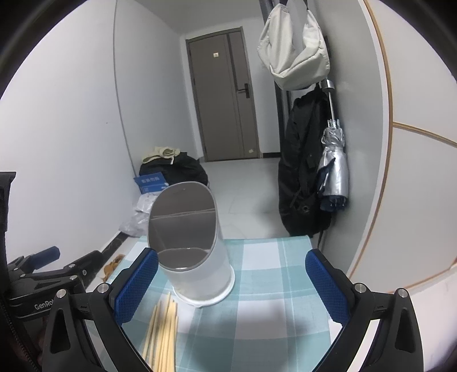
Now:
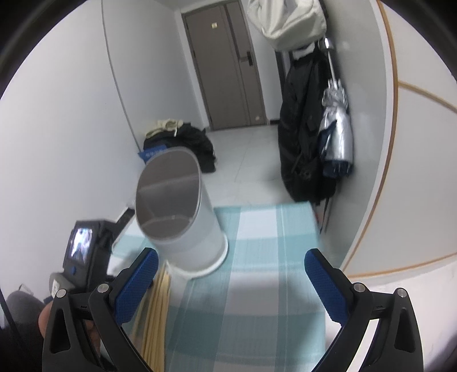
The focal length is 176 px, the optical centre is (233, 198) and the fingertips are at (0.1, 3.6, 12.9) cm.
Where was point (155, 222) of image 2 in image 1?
[168, 252]
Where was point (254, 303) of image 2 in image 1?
[263, 328]
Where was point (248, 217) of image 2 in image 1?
[252, 249]
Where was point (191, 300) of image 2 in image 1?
[200, 327]
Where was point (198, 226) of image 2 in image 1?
[213, 257]
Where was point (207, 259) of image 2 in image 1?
[216, 288]
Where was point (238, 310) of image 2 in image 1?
[248, 335]
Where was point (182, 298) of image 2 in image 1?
[191, 325]
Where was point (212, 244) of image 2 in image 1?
[223, 274]
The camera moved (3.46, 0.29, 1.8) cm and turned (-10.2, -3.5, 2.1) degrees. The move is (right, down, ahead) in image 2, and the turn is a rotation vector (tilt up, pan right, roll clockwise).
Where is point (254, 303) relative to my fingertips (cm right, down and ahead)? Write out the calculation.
Match in image 1: (263, 328)
Lens distortion: too large to triangulate
Depth by eye ≈ 21.5 cm
Right of the camera ≈ 2.9 cm
Down from the camera ≈ 14.7 cm
From the fingertips = (right, down, depth) - fingertips = (2.9, 14.7, 21.5) - (0.1, 3.6, 12.9) = (2.8, 11.1, 8.6) cm
Would closing now pinch that exact spot? no
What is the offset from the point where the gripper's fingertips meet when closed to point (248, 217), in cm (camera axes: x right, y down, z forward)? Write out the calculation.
Match in image 1: (252, 249)
Lens distortion: too large to triangulate
Depth by eye ≈ 35.9 cm
Right of the camera = (x - centre x) * depth / focal length = (248 - 233) * 35.9 / 176 = 3.1 cm
Down from the camera = (y - centre y) * depth / focal length = (217 - 198) * 35.9 / 176 = 3.9 cm
From the fingertips = (right, down, depth) - fingertips = (3.1, 3.9, 35.9) - (0.1, 3.6, 12.9) = (3.0, 0.3, 23.0) cm
Would closing now pinch that exact spot? no
